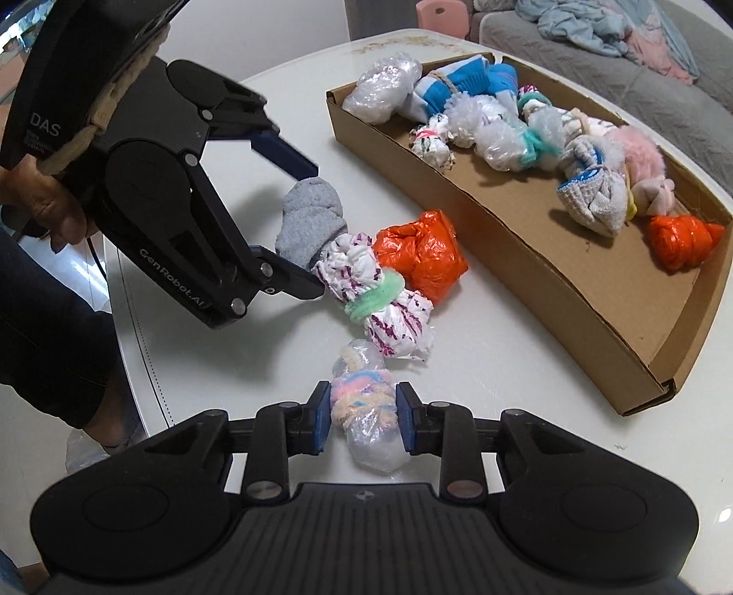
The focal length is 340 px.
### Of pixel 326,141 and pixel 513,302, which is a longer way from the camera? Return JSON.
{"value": "pixel 326,141"}

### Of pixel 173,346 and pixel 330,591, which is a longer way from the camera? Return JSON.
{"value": "pixel 173,346"}

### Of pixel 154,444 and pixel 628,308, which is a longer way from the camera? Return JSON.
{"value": "pixel 628,308"}

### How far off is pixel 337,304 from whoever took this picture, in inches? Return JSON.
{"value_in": 6.9}

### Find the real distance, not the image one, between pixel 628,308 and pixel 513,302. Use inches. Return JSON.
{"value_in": 3.1}

